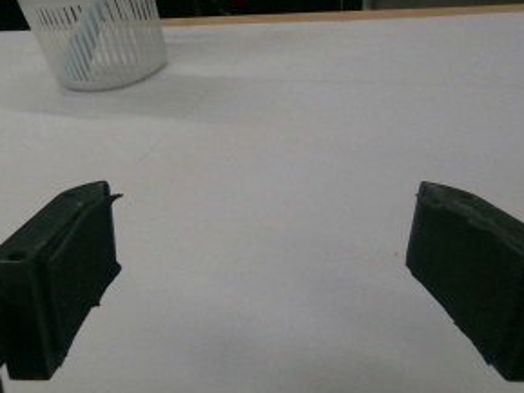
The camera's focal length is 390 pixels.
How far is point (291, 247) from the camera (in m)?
0.193
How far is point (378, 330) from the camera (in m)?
0.154
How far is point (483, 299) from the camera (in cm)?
7.9
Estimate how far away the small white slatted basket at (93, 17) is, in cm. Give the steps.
True span ~ 11.5 cm
Edges: (38, 42), (156, 14)
Apparent span = sqrt((156 - 38)**2 + (42 - 14)**2) = 121 px
Distance from the camera = focal length * true span / apparent span = 390 * 11.5 / 121 = 37.1 cm
